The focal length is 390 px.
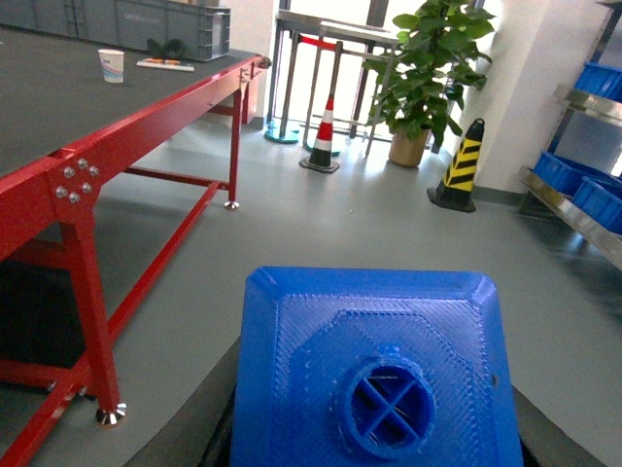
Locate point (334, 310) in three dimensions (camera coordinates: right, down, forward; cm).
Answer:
(0.3, 1.1, 6.5)

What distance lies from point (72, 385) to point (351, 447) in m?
1.214

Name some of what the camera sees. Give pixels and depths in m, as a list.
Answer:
- red-framed table (146, 130): 1.000 m

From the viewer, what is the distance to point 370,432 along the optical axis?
61 millimetres

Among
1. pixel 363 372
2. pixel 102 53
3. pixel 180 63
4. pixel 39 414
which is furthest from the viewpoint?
pixel 180 63

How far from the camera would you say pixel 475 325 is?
66 millimetres

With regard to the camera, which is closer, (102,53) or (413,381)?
(413,381)

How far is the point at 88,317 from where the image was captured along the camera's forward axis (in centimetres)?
89.5

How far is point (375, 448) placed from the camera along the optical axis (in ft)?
0.201

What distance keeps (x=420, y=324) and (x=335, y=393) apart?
0.018m

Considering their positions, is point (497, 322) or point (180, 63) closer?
point (497, 322)

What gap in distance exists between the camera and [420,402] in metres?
0.063

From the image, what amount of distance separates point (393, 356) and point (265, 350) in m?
0.021

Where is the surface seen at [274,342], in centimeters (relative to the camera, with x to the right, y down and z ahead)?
(-0.7, 1.6, 6.4)

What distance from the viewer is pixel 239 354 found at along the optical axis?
2.70 inches

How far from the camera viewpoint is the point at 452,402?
0.064m

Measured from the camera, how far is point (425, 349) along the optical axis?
6.5cm

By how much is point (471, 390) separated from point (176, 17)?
2036mm
